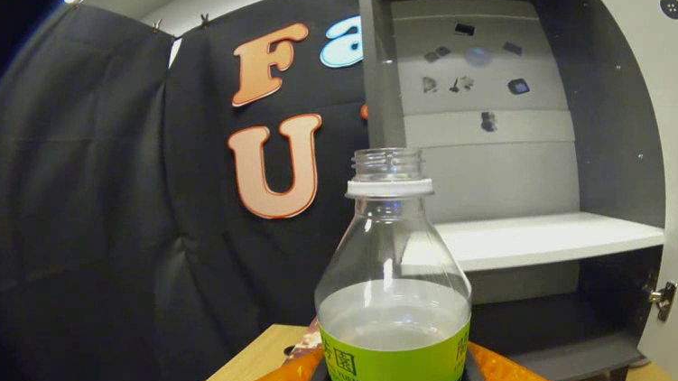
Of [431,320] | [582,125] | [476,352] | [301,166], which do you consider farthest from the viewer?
[301,166]

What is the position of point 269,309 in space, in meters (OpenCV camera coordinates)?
(-0.245, 0.430, 0.859)

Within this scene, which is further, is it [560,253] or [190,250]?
[190,250]

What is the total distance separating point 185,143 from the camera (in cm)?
86.8

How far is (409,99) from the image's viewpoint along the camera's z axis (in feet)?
1.846

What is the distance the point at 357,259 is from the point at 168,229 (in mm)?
921

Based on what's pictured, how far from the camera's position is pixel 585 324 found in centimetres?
27.8

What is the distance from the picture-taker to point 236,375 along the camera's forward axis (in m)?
0.505

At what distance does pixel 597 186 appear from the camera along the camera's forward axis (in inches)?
14.49

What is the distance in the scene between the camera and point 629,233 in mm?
211

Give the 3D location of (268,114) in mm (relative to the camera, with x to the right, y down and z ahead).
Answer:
(-215, -256, 816)

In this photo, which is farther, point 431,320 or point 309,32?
point 309,32

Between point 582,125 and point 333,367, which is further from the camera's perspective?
point 582,125

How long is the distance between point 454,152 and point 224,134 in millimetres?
703

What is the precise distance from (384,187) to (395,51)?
583 mm

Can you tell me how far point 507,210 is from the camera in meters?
0.495

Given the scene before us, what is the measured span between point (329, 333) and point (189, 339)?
3.166ft

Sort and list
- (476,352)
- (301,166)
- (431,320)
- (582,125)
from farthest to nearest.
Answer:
(301,166)
(582,125)
(476,352)
(431,320)

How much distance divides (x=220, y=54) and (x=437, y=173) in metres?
0.892

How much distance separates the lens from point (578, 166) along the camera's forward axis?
43.3 cm

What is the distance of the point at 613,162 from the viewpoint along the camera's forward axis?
1.008ft

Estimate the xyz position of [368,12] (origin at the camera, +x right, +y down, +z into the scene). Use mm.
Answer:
(21, -239, 278)

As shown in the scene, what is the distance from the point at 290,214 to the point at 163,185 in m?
0.461
